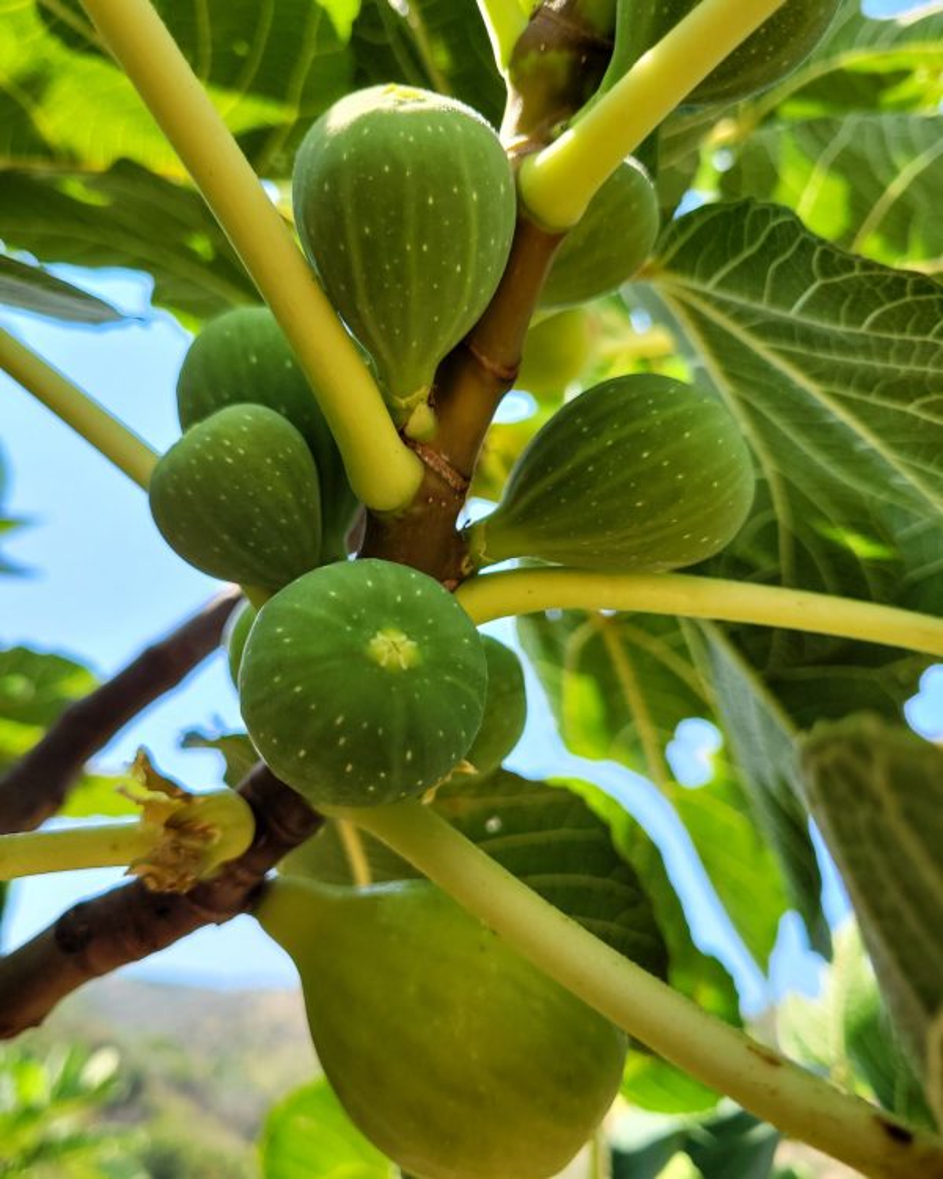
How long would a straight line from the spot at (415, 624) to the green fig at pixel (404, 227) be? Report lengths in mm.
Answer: 58 mm
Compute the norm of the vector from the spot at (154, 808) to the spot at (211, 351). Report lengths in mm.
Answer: 80 mm
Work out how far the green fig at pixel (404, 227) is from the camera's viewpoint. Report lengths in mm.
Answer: 294 mm
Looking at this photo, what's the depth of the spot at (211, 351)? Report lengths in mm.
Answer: 342 mm
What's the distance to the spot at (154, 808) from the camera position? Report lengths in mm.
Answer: 312 mm
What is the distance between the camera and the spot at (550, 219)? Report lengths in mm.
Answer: 311 mm
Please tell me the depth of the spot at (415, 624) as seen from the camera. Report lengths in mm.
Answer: 290 mm
